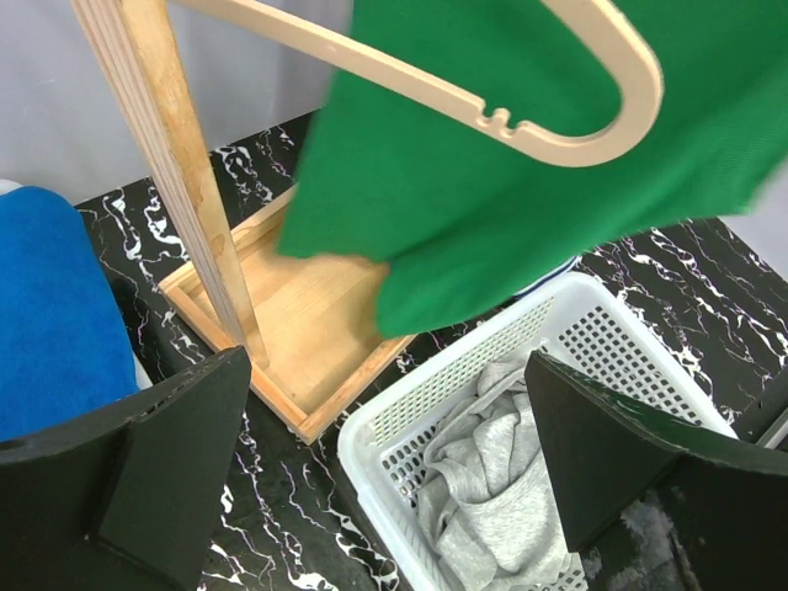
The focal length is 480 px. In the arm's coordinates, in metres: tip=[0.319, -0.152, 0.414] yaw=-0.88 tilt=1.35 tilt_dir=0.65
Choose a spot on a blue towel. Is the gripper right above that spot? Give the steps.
Blue towel: at (67, 362)
Going straight down, the gripper lands at: (335, 493)
Error right in the picture ≈ -0.232 m
Error up in the picture ≈ 0.082 m
Picture right, in the arm's axes = (cos(yaw), sin(yaw)) = (cos(-0.88), sin(-0.88)) = (0.637, -0.771)
Picture up, in the arm's axes = (-sin(yaw), cos(yaw)) = (0.771, 0.637)
Move = error right × picture right + error up × picture up = -0.232 × (0.637, -0.771) + 0.082 × (0.771, 0.637) = (-0.085, 0.231) m
Target = tip + move = (0.319, -0.152) + (-0.085, 0.231) = (0.234, 0.079) m
Length of the move = √((-0.085)² + 0.231²) = 0.246 m
Lined up (within 0.02 m)? 0.246 ≥ 0.02, so no
